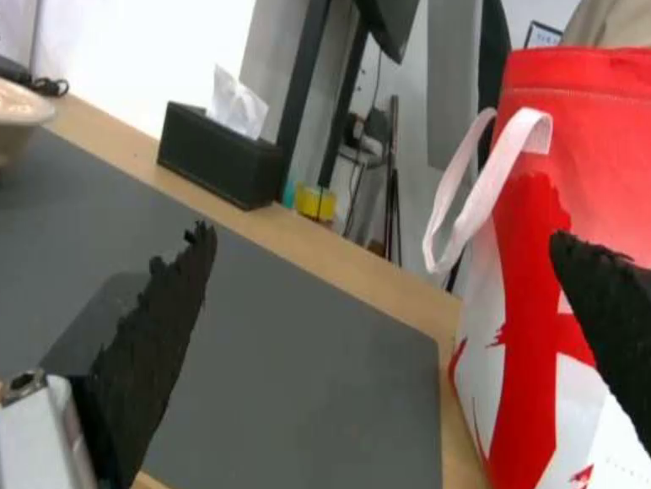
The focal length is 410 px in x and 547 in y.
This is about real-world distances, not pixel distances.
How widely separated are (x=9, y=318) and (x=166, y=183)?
424mm

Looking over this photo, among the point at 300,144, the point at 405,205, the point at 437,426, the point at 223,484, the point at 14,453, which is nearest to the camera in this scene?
the point at 14,453

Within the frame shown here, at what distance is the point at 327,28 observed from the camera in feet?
4.031

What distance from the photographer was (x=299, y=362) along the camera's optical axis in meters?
0.449

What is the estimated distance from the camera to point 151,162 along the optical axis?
0.838 metres

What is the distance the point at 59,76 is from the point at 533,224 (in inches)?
47.30

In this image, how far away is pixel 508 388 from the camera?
12.28 inches

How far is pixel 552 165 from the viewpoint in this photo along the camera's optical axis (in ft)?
0.935

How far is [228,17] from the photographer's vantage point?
937 mm

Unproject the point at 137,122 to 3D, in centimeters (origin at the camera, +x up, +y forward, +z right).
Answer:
(22.6, 105.1, -46.4)

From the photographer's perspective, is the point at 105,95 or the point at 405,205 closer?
the point at 105,95

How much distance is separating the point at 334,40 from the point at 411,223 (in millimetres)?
1798

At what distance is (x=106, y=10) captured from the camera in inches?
40.42

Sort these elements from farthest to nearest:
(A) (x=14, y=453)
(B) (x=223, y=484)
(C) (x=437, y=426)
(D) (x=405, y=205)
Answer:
(D) (x=405, y=205) > (C) (x=437, y=426) > (B) (x=223, y=484) > (A) (x=14, y=453)

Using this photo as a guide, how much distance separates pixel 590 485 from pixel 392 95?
9.216 ft

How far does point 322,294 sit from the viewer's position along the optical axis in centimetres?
60.0

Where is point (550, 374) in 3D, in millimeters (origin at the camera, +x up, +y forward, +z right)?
(-68, 281, 157)

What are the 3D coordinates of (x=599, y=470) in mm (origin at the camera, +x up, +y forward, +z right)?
(-115, 269, 184)

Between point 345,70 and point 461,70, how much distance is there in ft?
1.697

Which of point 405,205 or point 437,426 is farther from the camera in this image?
point 405,205

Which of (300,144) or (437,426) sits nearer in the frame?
(437,426)

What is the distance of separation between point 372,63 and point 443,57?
44.57 inches

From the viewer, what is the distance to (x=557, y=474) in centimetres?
27.9
